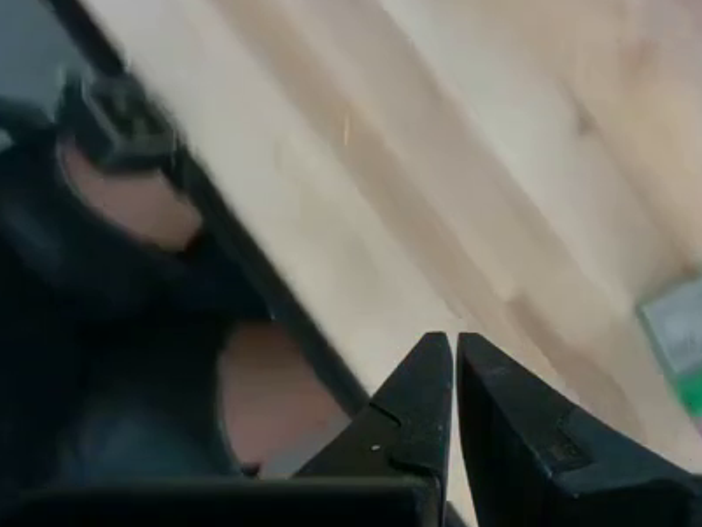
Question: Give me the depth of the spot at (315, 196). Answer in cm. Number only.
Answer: 33.3

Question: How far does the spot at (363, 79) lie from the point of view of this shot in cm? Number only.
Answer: 31.0

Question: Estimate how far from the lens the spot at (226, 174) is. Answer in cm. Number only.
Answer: 35.4

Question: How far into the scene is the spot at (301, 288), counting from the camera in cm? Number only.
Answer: 34.7

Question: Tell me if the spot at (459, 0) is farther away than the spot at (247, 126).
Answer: no

